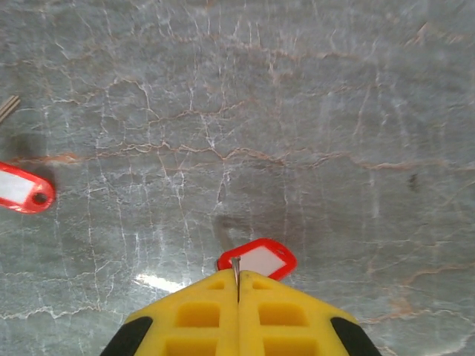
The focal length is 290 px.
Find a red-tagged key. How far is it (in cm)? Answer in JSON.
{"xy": [25, 193], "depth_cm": 15.1}
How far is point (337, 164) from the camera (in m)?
0.15
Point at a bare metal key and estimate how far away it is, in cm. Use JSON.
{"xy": [9, 107], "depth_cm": 16.2}
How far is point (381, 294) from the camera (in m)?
0.14
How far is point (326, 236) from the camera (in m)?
0.15
